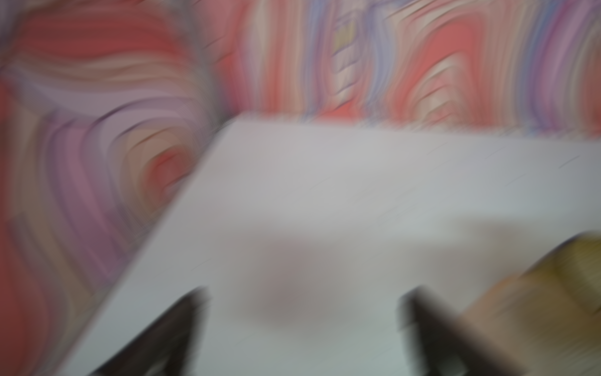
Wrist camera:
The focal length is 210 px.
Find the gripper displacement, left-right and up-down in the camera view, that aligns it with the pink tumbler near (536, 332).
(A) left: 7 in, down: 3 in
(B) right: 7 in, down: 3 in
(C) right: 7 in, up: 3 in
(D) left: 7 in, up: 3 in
(B) right: 7 in, down: 3 in

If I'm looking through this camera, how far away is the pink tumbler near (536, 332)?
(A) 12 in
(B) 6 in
(B) 6 in

